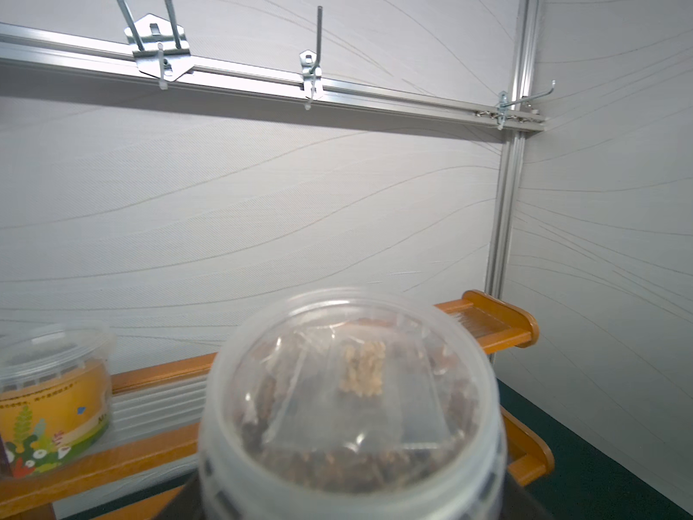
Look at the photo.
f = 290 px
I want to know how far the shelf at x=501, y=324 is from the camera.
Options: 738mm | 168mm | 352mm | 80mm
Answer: 352mm
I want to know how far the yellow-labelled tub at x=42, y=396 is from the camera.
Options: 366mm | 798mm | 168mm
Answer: 168mm
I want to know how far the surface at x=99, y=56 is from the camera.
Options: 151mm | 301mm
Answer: 301mm
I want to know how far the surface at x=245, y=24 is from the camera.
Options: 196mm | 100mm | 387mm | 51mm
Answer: 387mm
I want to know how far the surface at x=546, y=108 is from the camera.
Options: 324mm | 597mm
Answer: 597mm
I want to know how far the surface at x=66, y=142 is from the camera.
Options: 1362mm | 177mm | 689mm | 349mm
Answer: 349mm
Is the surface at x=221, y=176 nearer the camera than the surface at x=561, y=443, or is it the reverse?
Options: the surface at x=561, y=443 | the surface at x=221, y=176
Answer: the surface at x=221, y=176
